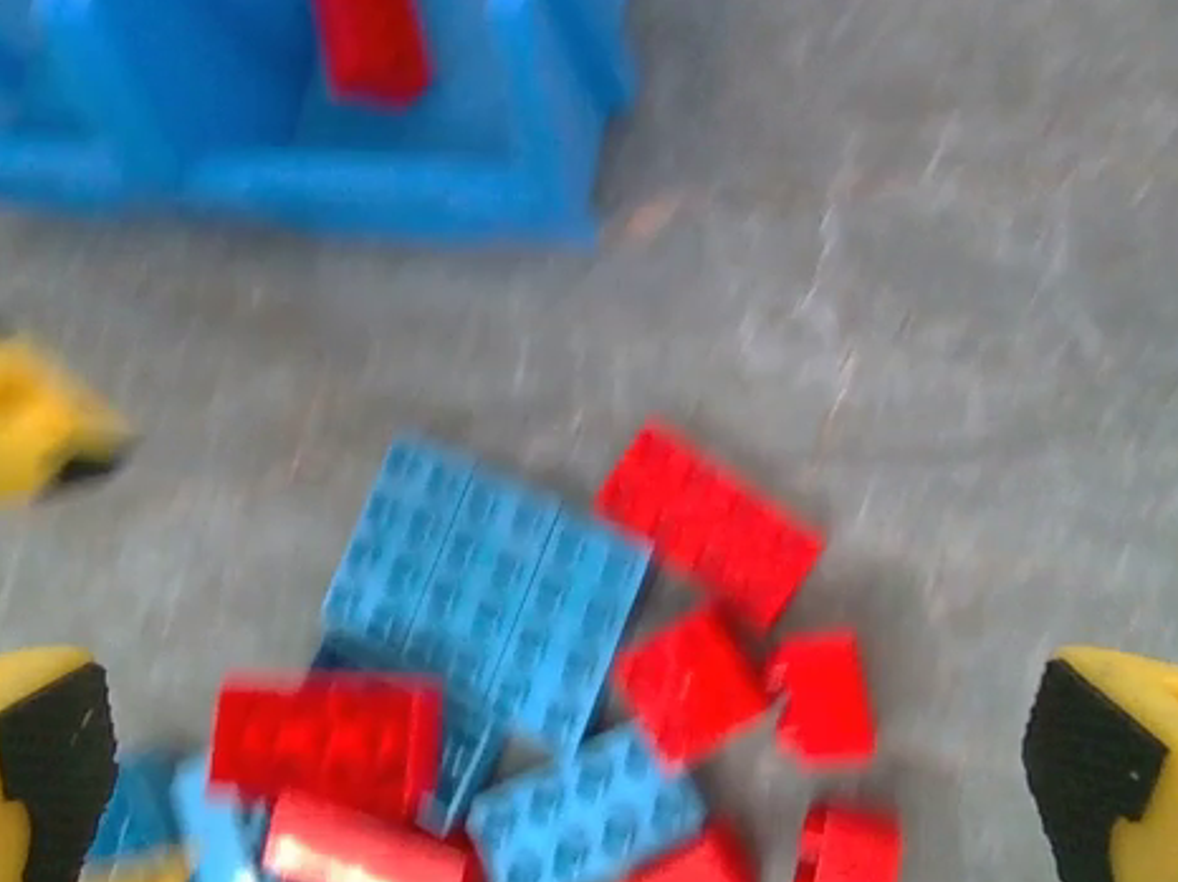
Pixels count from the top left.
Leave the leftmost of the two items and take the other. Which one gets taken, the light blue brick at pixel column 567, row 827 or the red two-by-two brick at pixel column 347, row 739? the light blue brick
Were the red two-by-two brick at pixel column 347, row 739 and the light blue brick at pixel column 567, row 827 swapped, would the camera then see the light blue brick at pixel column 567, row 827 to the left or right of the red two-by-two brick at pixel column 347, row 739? left
